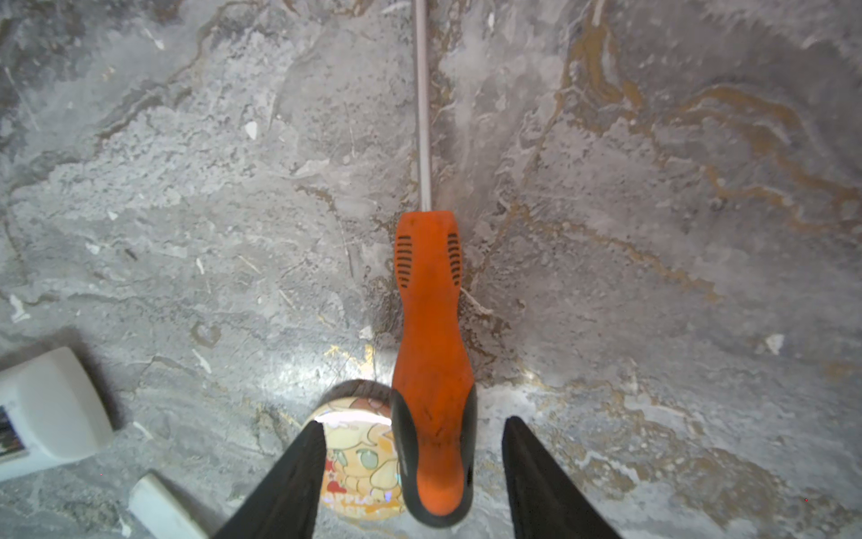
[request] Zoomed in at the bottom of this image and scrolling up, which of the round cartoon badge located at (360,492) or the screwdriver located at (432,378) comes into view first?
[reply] the round cartoon badge
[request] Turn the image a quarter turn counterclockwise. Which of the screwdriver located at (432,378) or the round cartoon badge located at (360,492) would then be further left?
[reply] the screwdriver
